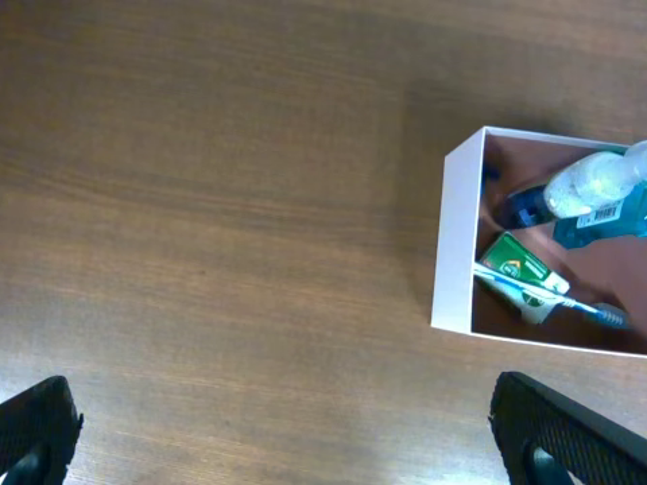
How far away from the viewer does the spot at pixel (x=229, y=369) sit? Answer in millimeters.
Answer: Roughly 451 millimeters
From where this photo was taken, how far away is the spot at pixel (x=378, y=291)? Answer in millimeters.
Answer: Roughly 478 millimeters
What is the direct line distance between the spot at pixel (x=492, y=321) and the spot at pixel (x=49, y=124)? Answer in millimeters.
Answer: Roughly 531 millimeters
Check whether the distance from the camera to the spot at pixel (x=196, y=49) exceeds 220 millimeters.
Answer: Yes
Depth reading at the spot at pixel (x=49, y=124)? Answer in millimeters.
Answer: Roughly 462 millimeters
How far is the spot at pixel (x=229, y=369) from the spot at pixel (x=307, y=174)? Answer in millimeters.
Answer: Roughly 226 millimeters
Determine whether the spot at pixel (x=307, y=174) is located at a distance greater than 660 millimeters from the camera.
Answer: No
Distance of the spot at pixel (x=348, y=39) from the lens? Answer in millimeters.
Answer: Roughly 511 millimeters
